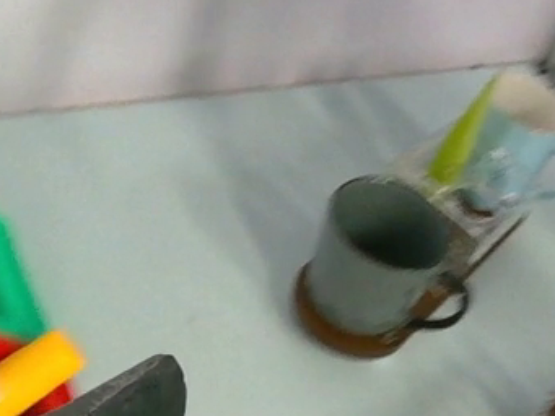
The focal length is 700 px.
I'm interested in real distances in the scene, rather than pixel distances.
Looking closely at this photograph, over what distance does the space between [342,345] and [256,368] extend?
6.6 centimetres

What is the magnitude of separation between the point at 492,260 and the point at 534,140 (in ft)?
0.432

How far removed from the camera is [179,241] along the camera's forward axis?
59.2cm

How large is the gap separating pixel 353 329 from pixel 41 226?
0.835 ft

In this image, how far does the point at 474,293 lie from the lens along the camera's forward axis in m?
0.614

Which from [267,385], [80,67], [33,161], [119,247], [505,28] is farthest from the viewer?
[505,28]

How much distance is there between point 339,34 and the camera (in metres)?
0.774

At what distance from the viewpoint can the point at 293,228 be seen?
2.057 feet

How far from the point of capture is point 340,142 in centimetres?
72.8

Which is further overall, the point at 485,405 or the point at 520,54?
the point at 520,54

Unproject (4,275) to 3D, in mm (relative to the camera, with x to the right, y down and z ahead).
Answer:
(-174, 45, 485)

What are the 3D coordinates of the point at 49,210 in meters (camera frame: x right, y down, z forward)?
(-0.176, 0.004, 0.589)

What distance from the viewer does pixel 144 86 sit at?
2.328 ft

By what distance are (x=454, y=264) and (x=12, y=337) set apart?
1.002 ft

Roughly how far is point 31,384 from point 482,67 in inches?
27.84

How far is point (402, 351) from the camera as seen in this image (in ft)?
1.814

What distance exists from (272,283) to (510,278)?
0.230 meters

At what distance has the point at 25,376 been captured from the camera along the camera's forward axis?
410 mm

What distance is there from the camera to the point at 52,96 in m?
0.675

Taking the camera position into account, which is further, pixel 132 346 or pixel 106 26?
pixel 106 26

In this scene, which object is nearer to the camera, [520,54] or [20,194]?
[20,194]

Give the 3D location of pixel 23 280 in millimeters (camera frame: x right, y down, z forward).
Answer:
(-164, 49, 489)

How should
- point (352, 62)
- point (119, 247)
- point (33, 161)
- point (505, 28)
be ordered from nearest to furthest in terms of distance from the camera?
1. point (119, 247)
2. point (33, 161)
3. point (352, 62)
4. point (505, 28)
